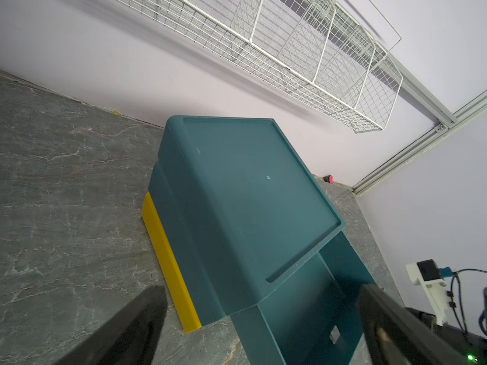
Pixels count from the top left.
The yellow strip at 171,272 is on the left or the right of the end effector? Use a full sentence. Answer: Aligning the TCP with the yellow strip at 171,272 requires a shift to the left.
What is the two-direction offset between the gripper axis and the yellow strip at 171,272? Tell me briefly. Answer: Go 13 cm left and 16 cm down.
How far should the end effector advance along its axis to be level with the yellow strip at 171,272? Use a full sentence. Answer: Along the gripper's pointing direction, the yellow strip at 171,272 lies ahead of the fingertips by 15 cm.
